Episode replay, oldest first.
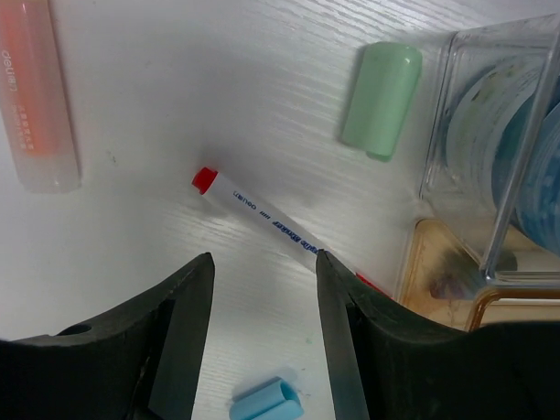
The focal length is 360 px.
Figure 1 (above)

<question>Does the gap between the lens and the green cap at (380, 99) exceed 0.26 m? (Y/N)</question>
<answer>N.</answer>
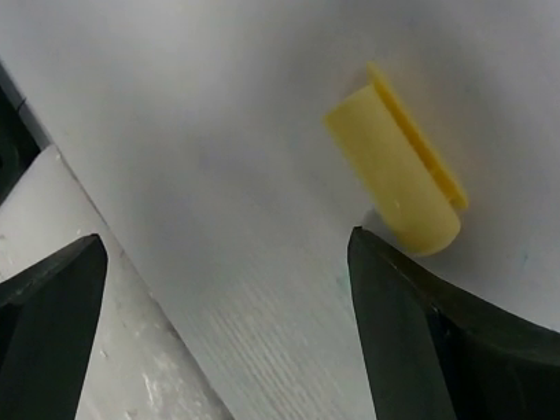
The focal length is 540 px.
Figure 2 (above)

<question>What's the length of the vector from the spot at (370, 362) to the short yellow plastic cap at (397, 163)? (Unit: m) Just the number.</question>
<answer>0.047</answer>
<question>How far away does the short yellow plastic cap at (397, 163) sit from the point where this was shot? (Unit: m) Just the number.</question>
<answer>0.126</answer>
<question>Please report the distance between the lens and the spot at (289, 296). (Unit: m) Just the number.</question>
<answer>0.170</answer>
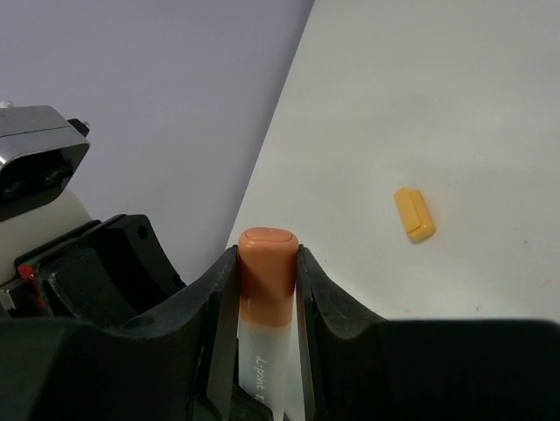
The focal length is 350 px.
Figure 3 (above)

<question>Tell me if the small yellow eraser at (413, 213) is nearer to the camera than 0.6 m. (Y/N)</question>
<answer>Y.</answer>
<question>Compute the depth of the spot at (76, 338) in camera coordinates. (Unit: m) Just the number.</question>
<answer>0.034</answer>
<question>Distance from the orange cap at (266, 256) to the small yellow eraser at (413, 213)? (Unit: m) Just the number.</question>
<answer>0.183</answer>
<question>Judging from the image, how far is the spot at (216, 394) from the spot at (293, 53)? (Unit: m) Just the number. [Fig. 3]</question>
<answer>0.602</answer>
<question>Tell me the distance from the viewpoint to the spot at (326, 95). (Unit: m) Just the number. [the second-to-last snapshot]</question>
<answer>0.142</answer>
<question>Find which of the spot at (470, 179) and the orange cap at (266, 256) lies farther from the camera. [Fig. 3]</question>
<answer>spot at (470, 179)</answer>
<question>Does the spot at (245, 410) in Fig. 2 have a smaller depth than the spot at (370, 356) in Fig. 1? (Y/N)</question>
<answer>N.</answer>
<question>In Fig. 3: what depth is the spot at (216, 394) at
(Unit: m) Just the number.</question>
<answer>0.086</answer>
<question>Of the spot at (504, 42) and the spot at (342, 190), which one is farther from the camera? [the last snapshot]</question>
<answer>spot at (342, 190)</answer>
